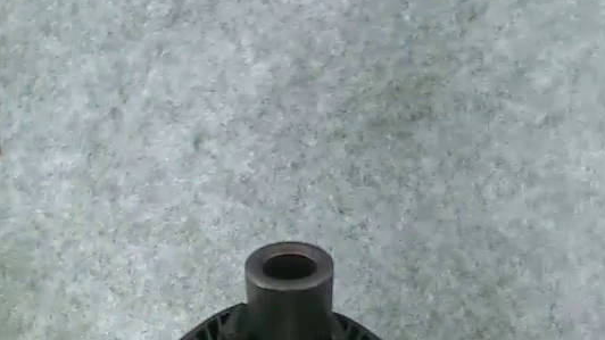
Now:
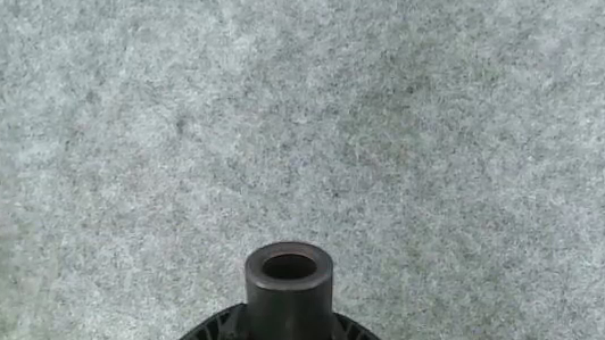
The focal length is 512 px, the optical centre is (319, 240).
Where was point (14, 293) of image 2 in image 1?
[31, 296]
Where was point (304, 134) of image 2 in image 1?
[313, 155]
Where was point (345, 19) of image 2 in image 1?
[355, 52]
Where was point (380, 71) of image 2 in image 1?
[386, 100]
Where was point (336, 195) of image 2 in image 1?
[341, 212]
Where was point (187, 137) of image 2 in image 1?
[202, 153]
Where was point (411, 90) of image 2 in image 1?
[414, 118]
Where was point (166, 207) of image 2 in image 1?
[180, 218]
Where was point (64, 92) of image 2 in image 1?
[88, 108]
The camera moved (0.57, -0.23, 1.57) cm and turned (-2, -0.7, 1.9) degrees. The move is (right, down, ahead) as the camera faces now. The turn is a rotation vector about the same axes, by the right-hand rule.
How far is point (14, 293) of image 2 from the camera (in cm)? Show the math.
Same point in image 1: (31, 296)
Lens distortion: small
Without the rotation = (31, 296) rotated by (2, 0.7, -1.9) degrees = (42, 287)
Shift in x = 42 - 14 = 28 px
Pixels from centre = 42 - 319 = -277 px
Depth = (focal length * move right - pixels from centre * move ahead) / shift = (512 * 0.57 - (-277) * 1.57) / 28 = (291.84 - (-434.89)) / 28 = 726.73 / 28 = 26.0 cm
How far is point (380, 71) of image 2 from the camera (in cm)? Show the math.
Same point in image 1: (386, 100)
Lens distortion: small
Without the rotation = (386, 100) rotated by (2, 0.7, -1.9) degrees = (388, 78)
Shift in x = 388 - 380 = 8 px, too small to triangulate
Depth ≈ 23.3 cm
